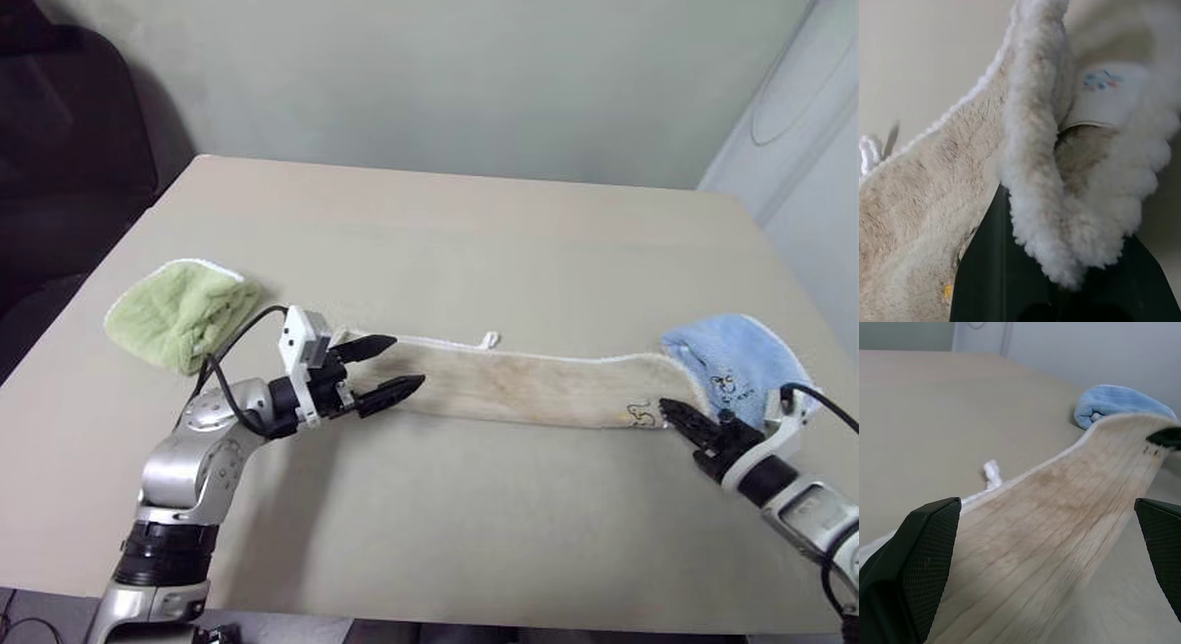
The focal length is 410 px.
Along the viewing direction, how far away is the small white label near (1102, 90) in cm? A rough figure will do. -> around 10 centimetres
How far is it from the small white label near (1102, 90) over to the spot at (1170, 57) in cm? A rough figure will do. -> around 2 centimetres
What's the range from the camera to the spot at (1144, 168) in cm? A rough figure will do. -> around 7 centimetres
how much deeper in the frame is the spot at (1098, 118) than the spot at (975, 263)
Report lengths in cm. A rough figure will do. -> around 3 centimetres
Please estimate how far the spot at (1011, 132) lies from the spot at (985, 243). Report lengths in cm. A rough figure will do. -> around 2 centimetres
